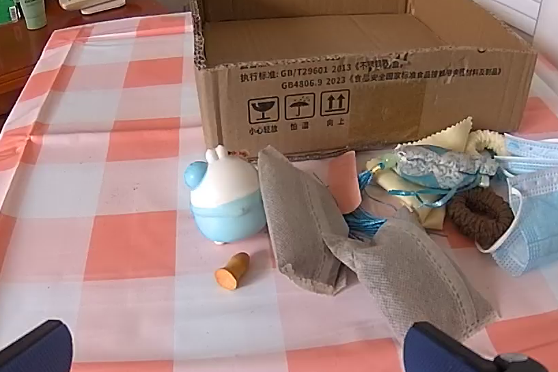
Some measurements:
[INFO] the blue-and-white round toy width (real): 40 millimeters
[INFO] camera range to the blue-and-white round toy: 278 millimeters
